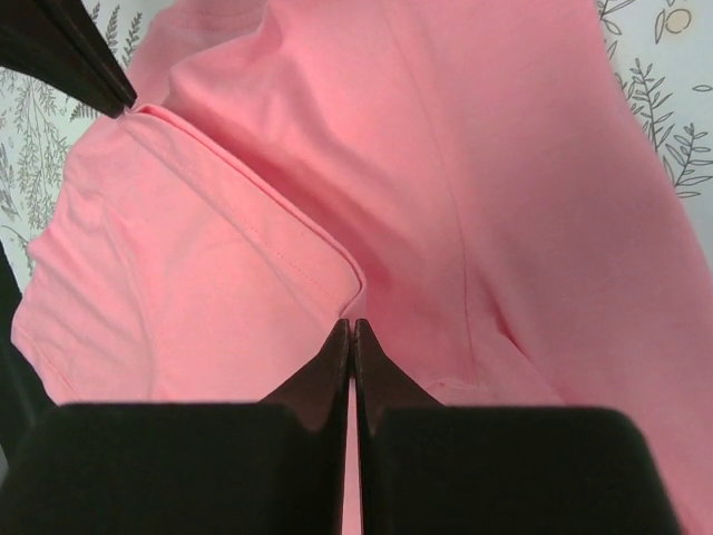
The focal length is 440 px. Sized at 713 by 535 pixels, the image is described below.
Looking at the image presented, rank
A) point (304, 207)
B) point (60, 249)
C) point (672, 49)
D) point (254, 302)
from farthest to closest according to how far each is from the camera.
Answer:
point (60, 249), point (254, 302), point (304, 207), point (672, 49)

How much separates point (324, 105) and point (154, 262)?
155 mm

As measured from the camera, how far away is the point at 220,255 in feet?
0.82

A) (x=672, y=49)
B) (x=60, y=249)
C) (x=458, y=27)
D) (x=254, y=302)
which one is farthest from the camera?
(x=60, y=249)

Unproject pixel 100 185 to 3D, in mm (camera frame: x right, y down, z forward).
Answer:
(-167, -57, 282)

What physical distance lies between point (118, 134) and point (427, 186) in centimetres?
19.9

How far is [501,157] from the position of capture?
0.18 metres

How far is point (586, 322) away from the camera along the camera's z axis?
0.568 feet

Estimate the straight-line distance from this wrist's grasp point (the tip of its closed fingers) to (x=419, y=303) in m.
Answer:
0.06

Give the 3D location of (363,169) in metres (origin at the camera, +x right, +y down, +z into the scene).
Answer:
(0.003, -0.046, 0.197)

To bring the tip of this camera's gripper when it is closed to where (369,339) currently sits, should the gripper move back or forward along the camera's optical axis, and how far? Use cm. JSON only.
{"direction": "back", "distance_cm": 2.6}

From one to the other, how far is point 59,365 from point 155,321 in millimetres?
122

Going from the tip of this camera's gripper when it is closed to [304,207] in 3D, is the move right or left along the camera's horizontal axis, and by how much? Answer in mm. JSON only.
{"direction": "left", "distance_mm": 24}

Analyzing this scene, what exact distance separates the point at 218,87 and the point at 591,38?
153 millimetres

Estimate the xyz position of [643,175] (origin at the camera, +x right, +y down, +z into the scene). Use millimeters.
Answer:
(104, -35, 157)

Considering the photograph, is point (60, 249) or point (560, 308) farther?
point (60, 249)

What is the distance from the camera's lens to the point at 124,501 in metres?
0.03

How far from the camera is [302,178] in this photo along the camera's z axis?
208 mm

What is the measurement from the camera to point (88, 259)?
0.30m

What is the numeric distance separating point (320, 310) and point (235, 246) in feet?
0.31

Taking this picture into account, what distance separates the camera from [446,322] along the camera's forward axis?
0.20m

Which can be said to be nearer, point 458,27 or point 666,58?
point 666,58

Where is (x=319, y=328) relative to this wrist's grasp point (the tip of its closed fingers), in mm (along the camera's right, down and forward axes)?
(-18, 10, 79)

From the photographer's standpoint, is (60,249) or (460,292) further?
(60,249)

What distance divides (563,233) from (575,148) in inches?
1.27

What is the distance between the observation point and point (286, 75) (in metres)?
0.20

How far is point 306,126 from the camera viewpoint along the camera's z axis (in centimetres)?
20.1
